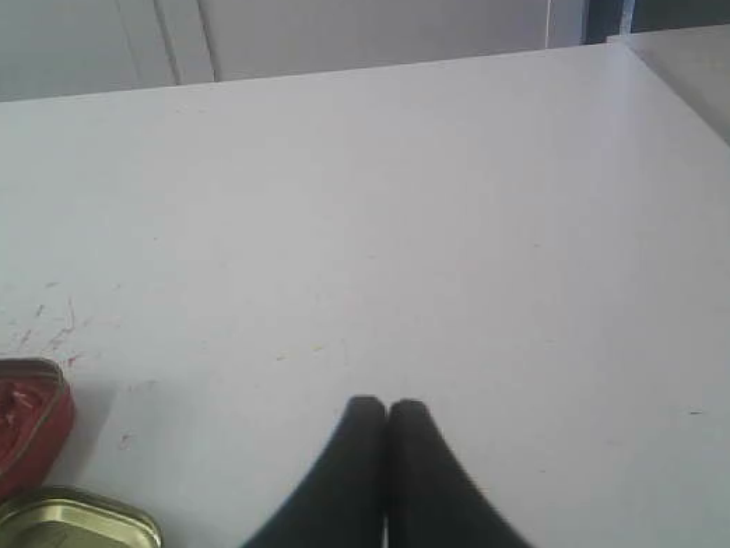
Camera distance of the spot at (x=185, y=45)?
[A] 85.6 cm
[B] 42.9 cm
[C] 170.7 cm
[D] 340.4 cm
A

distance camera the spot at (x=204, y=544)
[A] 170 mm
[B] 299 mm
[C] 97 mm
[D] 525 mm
B

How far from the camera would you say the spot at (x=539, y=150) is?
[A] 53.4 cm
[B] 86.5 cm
A

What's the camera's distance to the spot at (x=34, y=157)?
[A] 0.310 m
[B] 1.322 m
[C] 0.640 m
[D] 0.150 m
C

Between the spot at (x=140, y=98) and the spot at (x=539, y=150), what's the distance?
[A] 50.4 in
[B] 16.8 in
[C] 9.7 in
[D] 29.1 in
B

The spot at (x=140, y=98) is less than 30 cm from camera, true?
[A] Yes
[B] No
B

